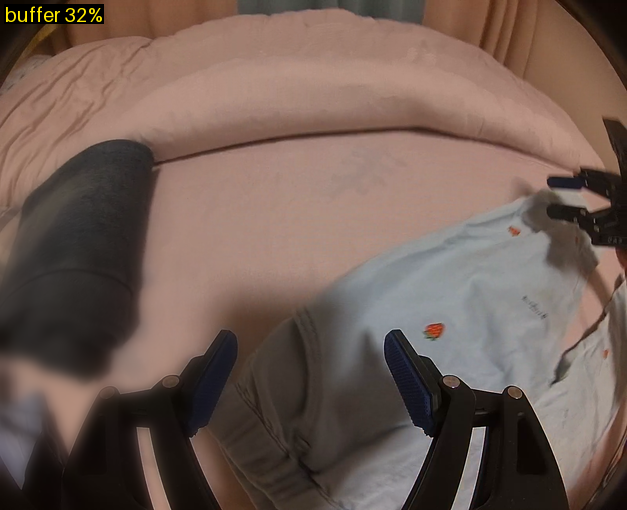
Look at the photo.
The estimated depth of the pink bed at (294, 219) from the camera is 218 mm.
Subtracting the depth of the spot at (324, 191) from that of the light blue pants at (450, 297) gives -59 mm.
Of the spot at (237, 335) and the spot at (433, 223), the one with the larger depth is the spot at (433, 223).
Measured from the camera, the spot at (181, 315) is 178 mm away.
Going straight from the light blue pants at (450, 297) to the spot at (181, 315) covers 221 mm.
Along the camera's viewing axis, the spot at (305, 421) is 142 mm out.
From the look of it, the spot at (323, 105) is 198 mm from the camera.
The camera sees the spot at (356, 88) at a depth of 196 mm.
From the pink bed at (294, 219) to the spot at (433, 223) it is 136 mm.
